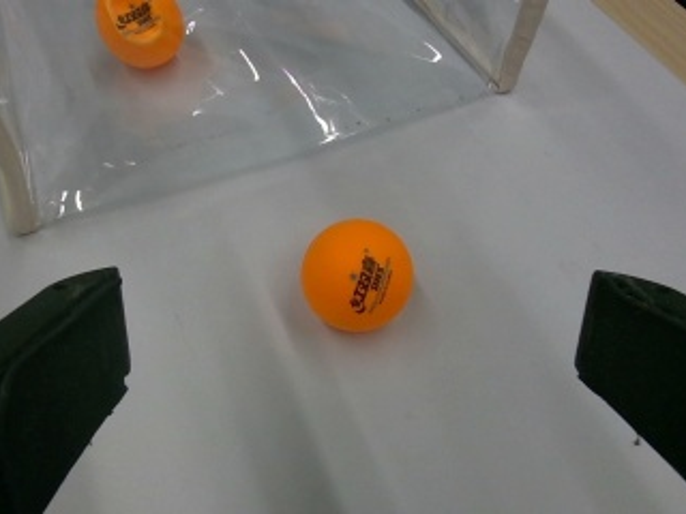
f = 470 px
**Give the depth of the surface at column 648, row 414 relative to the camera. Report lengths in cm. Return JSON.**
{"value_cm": 7.7}

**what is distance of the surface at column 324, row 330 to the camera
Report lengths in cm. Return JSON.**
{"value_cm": 17.6}

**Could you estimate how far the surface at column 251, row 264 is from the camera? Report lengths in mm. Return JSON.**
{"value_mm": 185}

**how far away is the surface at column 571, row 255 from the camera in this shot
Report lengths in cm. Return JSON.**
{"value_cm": 20.6}

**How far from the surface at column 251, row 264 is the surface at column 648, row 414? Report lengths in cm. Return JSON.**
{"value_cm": 13.9}

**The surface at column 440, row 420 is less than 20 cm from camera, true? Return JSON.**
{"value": true}

